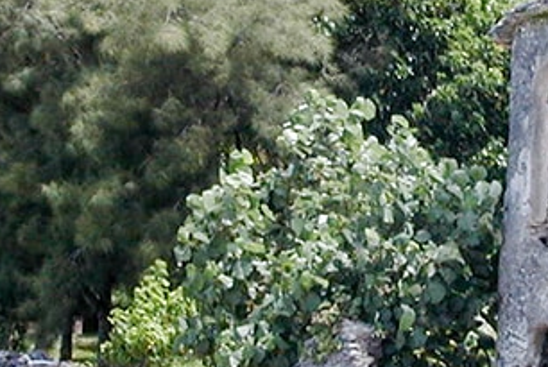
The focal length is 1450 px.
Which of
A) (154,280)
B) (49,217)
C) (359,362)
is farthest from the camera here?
(49,217)

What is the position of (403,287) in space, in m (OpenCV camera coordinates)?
(1.30, 1.04, 14.50)

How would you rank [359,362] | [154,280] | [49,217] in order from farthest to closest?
1. [49,217]
2. [154,280]
3. [359,362]

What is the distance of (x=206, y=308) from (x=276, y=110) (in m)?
5.34

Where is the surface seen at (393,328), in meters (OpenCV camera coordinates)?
(1.19, 1.46, 14.54)

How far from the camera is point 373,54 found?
71.6ft

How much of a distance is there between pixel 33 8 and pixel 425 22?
578cm

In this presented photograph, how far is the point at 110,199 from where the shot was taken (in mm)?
20588

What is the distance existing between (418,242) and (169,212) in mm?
6739

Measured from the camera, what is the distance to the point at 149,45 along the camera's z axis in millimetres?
20045

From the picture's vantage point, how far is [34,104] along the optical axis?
22.8 meters

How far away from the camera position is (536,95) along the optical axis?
1389 cm

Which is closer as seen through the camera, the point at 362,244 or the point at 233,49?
the point at 362,244

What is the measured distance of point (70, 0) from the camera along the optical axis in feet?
70.3

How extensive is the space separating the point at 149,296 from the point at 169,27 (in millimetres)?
3633

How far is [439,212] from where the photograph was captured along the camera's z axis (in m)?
15.0

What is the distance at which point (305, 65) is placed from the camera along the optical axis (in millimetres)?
21860

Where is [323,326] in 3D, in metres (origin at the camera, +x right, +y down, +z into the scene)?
(0.50, 1.47, 14.89)

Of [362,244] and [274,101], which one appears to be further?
[274,101]

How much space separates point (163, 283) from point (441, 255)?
6112 mm

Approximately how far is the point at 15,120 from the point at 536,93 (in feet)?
37.3

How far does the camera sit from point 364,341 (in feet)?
47.3
